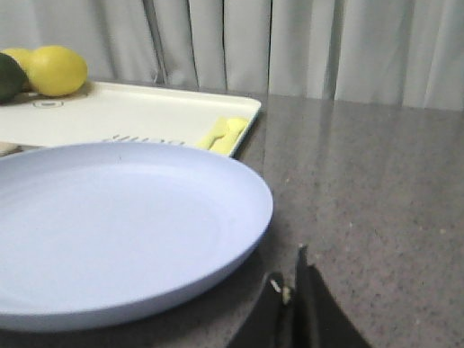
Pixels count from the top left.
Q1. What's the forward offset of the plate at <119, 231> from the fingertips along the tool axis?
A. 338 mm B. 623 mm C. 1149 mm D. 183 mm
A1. D

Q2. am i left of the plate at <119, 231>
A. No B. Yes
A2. A

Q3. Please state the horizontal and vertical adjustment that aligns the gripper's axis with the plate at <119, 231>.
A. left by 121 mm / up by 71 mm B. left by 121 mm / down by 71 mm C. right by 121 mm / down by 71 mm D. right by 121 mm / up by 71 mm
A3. B

